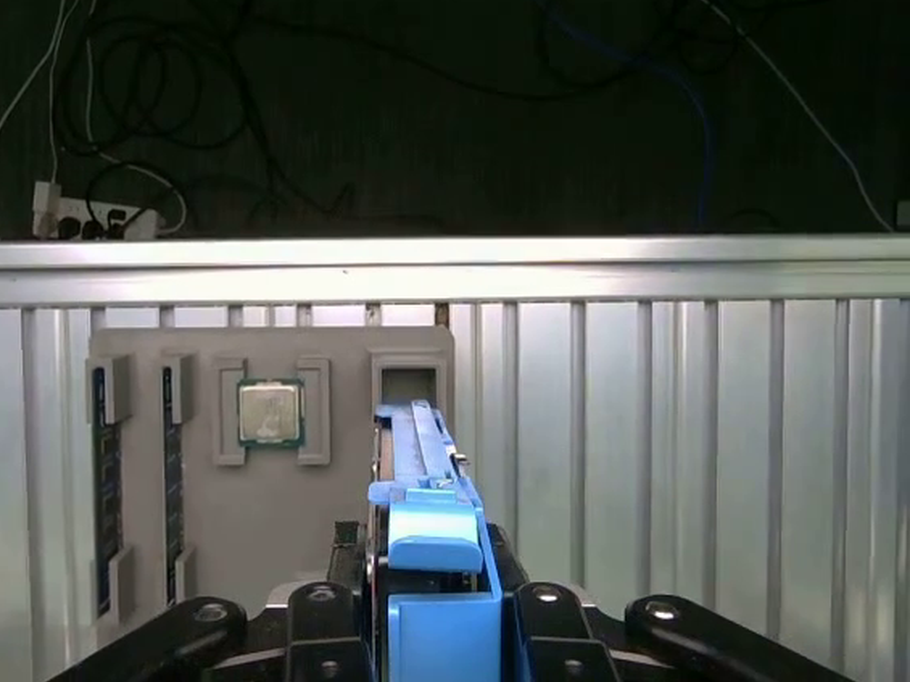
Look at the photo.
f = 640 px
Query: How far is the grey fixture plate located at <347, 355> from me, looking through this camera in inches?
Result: roughly 14.3 inches
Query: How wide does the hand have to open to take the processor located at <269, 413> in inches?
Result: roughly 1.4 inches
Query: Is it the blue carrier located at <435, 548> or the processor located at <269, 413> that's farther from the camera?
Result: the processor
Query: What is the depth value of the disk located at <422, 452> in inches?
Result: roughly 7.2 inches
